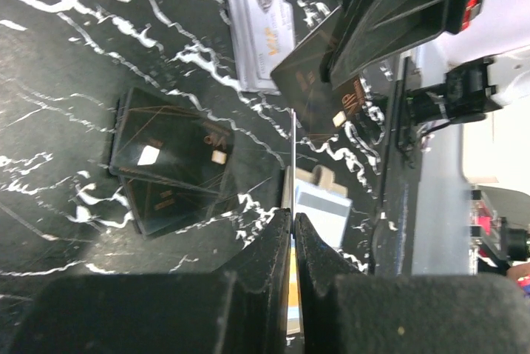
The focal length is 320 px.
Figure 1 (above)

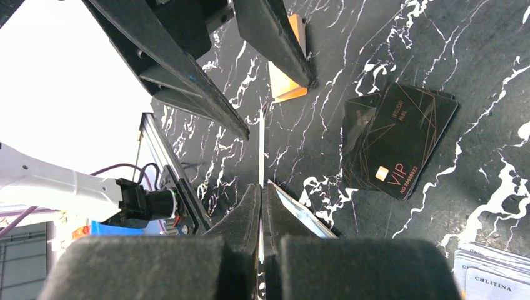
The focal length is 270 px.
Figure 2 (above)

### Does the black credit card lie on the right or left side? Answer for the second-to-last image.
left

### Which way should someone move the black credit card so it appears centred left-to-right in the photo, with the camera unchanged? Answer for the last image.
left

